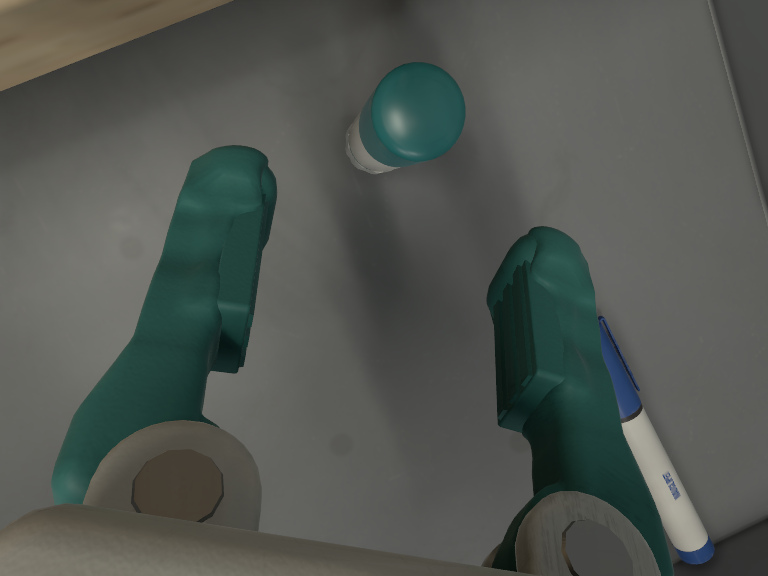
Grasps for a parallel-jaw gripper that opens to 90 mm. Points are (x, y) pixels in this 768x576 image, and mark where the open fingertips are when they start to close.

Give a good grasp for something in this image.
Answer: [[357, 55], [441, 189]]

